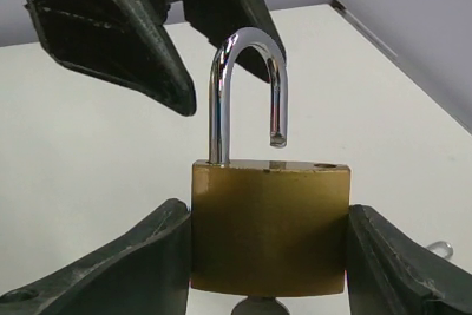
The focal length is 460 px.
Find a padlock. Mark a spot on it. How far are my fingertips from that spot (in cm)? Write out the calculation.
Where the fingertips would meet: at (270, 211), depth: about 14.9 cm
Padlock: at (269, 218), depth: about 13.5 cm
Ahead = object depth - fingertip depth = 13.5 - 14.9 = -1.4 cm
Right of the fingertips: about 0.0 cm
Down from the fingertips: about 0.0 cm
Distance = sqrt(ahead^2 + right^2 + down^2) = sqrt((-1.4)^2 + 0.0^2 + 0.0^2) = 1.4 cm
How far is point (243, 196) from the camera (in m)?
0.135
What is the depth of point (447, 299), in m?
0.071
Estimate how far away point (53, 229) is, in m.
0.489
